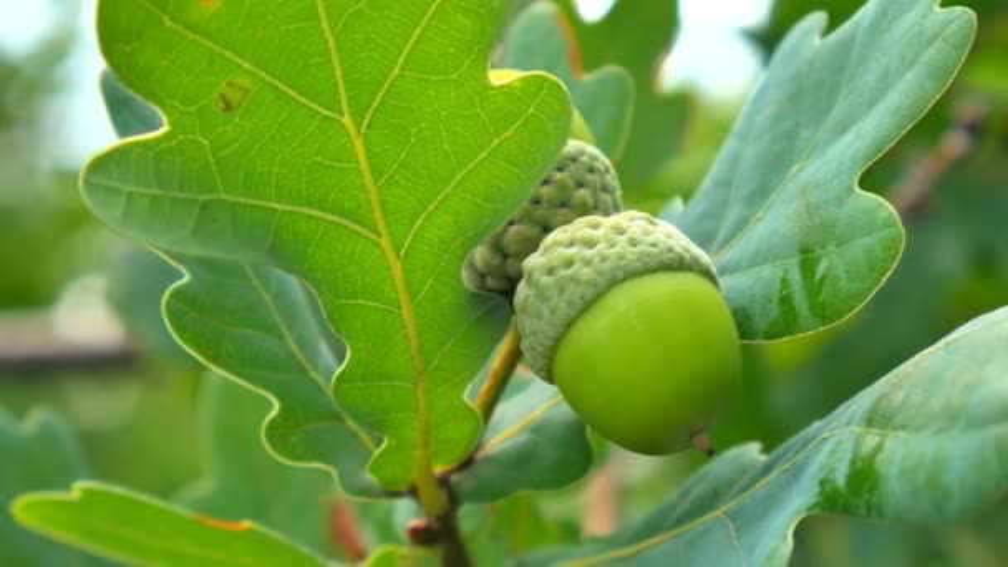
spatial distance the textured acorn cap at (592,274) to the large green oak leaf at (261,337)	3.8 cm
